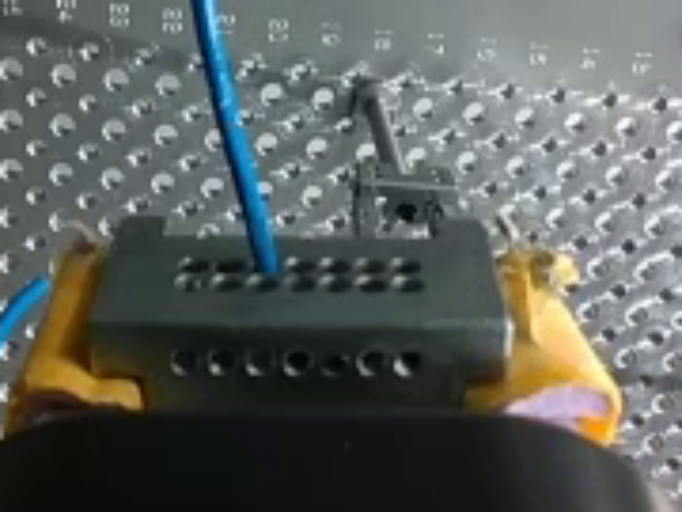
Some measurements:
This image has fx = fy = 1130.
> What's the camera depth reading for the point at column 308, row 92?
43.6 cm.
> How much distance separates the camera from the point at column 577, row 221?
46.4 cm.
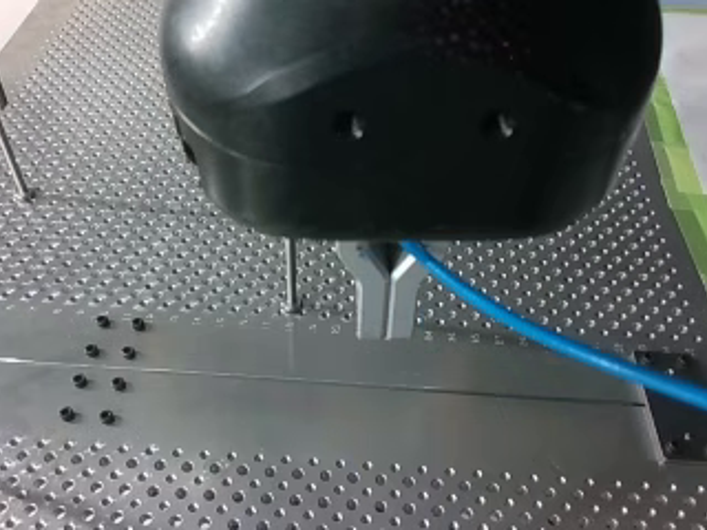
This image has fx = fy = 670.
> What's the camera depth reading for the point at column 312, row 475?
48.1 cm.
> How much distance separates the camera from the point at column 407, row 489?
47.8 cm.
